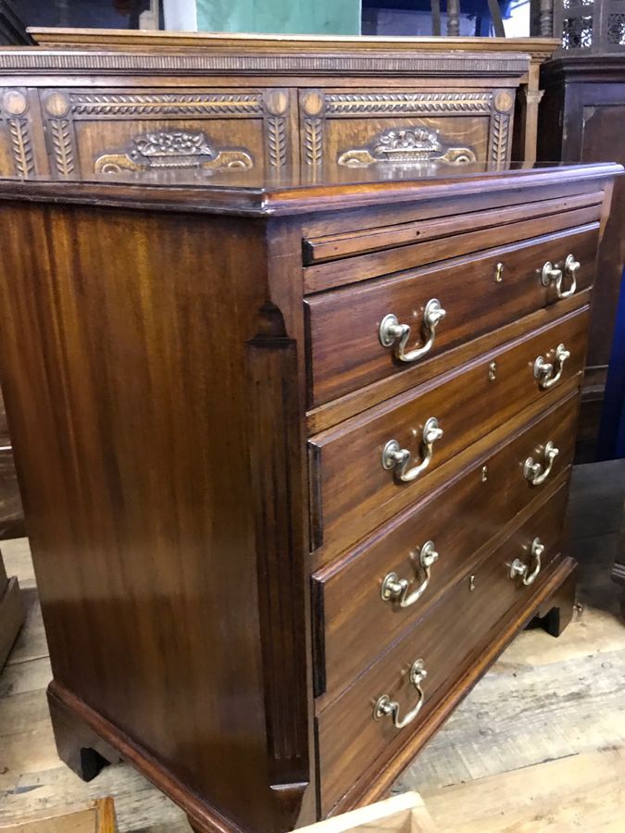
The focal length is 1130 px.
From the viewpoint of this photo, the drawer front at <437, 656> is 1.5 m away.
